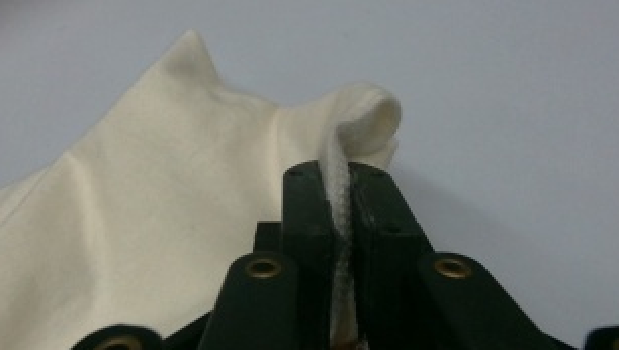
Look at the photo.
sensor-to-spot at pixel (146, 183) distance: 16.7 cm.
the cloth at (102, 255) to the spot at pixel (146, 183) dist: 3.2 cm.
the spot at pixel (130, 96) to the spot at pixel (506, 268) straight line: 16.6 cm.
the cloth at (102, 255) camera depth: 14.9 cm.
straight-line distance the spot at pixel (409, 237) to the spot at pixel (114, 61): 19.0 cm.
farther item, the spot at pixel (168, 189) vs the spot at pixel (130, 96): The spot at pixel (130, 96).
